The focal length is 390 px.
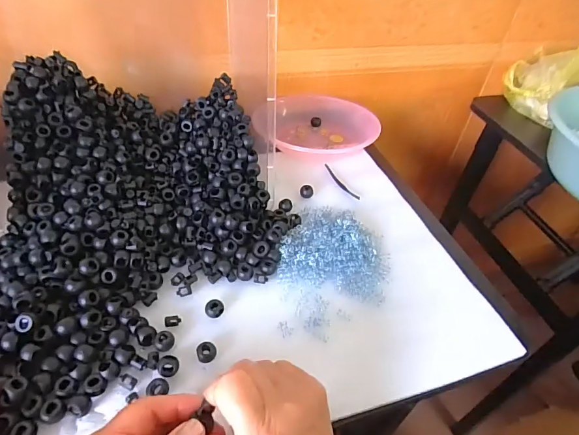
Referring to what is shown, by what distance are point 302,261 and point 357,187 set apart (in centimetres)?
15.7

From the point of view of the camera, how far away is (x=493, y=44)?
2.346 feet

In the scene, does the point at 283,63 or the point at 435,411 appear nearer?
the point at 283,63

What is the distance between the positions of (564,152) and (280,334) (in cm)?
47.1

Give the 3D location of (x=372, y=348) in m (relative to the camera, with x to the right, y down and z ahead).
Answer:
(0.078, 0.123, 0.367)

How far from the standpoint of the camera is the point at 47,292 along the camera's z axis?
35.4cm

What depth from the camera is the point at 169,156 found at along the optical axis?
47.3 centimetres

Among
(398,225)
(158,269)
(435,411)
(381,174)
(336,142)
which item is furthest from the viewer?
(435,411)

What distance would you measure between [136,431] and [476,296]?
1.090ft

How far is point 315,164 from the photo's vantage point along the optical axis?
56.1 centimetres

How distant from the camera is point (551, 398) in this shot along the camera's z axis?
1.055 meters

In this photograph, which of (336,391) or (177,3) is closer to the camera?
(336,391)

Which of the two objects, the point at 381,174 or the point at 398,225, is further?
the point at 381,174

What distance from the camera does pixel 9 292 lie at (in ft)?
1.123

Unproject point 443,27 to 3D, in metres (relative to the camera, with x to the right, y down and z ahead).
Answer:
(0.264, -0.325, 0.668)

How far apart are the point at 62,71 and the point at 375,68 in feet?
1.581

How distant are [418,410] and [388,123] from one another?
78.7 centimetres

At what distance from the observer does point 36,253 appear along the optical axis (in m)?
0.368

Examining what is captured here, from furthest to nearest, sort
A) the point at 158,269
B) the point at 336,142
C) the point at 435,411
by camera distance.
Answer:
1. the point at 435,411
2. the point at 336,142
3. the point at 158,269

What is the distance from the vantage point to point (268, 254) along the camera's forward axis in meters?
0.419

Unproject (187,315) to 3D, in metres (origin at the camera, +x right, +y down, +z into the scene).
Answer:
(-0.099, 0.095, 0.376)

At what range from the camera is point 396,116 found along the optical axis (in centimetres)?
76.9

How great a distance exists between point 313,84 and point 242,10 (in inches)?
8.38
